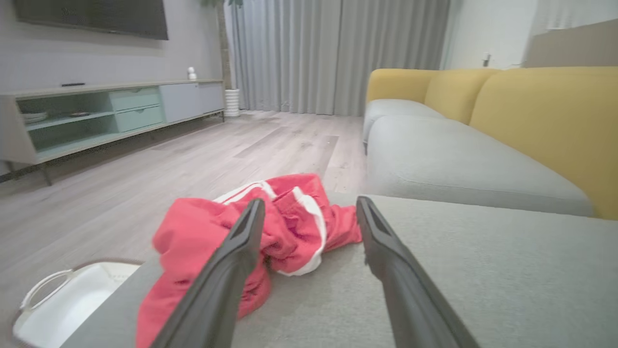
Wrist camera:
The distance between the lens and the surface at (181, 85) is 2.16 m.
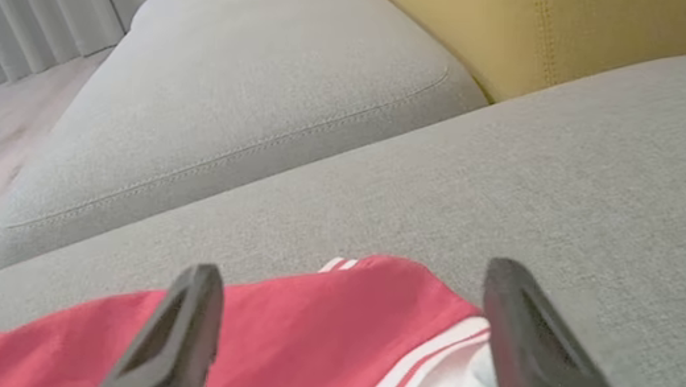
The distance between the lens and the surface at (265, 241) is 0.37 m.
